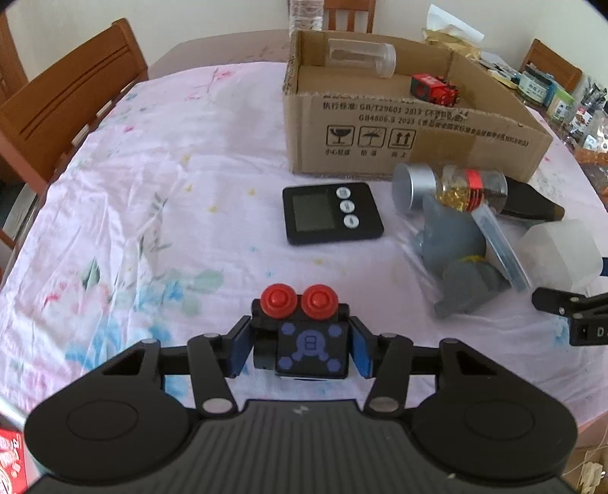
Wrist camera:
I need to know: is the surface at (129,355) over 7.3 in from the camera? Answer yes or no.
No.
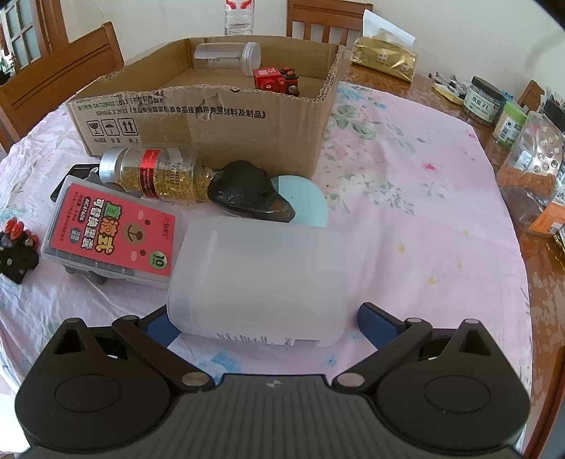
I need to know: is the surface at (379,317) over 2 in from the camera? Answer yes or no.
Yes.
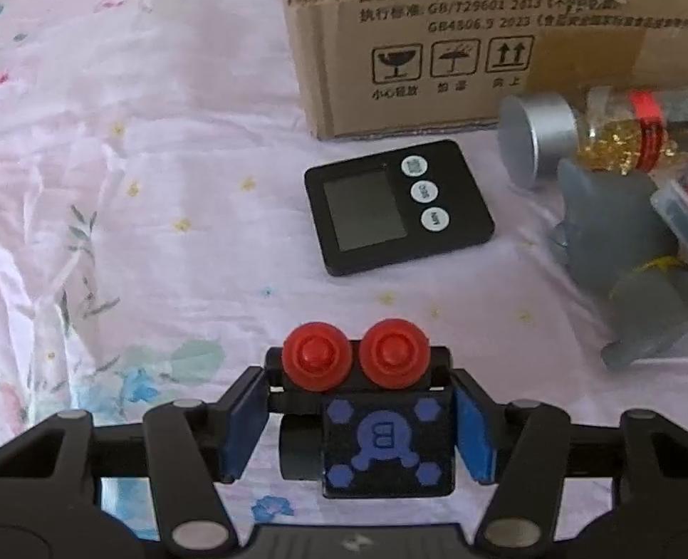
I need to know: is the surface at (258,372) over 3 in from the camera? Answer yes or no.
Yes.
